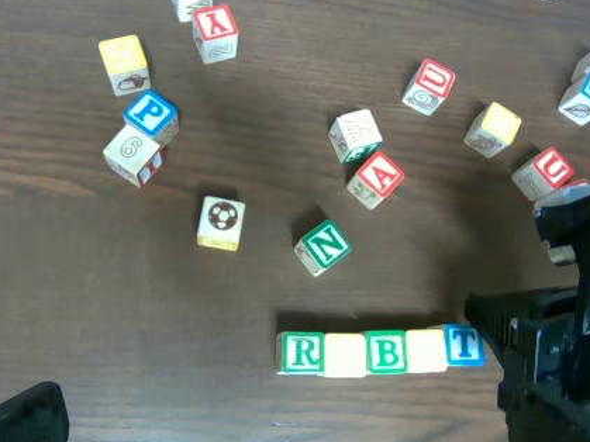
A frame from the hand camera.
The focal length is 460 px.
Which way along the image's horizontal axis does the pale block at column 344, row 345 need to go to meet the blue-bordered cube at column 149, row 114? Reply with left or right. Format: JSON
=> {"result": "left"}
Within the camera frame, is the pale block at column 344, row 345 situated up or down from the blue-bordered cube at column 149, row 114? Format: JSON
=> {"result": "down"}
